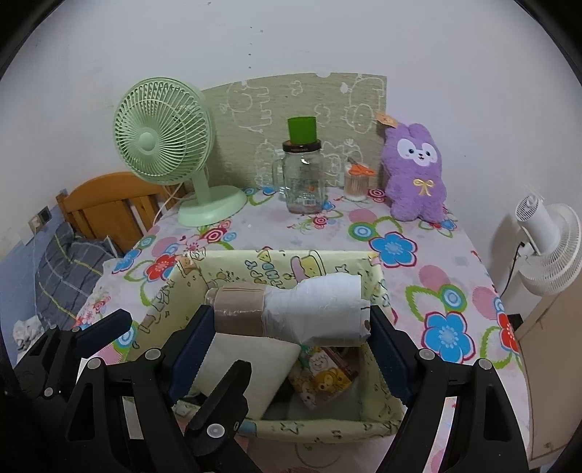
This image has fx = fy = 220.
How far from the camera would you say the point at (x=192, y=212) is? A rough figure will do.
18 inches
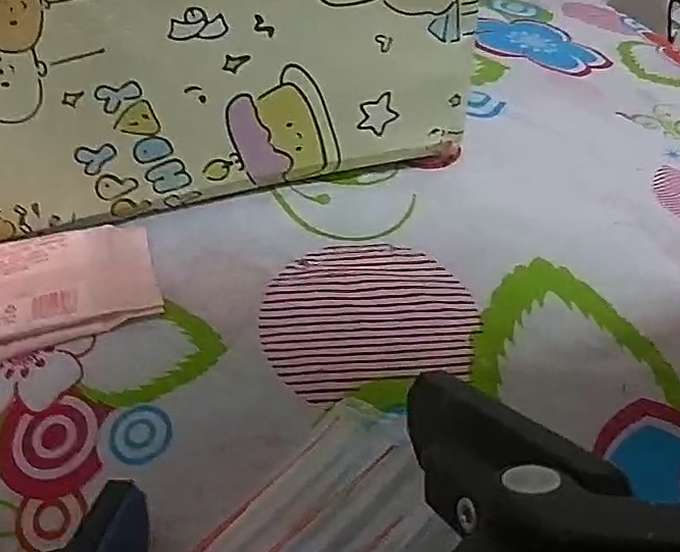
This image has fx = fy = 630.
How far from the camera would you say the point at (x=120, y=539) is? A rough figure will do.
4 inches
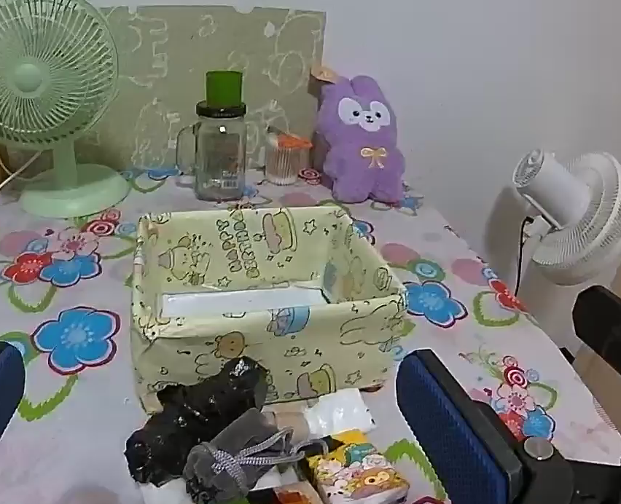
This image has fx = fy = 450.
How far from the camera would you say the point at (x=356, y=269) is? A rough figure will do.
15 inches
